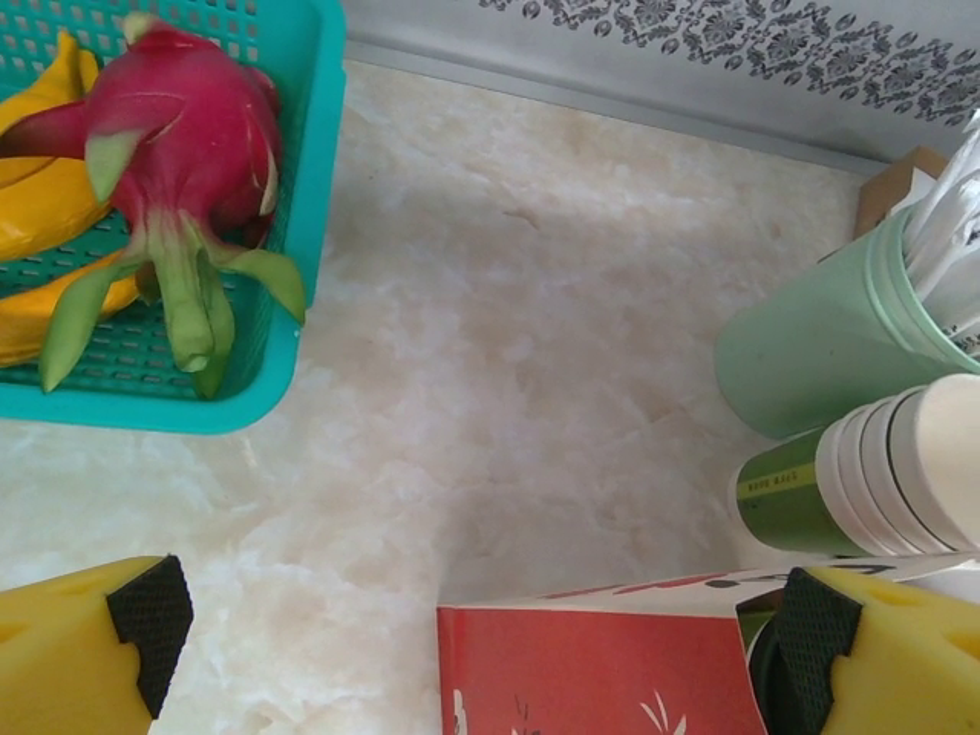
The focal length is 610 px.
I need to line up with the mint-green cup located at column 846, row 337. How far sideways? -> 8 in right
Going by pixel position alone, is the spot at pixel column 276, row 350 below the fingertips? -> no
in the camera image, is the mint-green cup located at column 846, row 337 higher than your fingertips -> yes
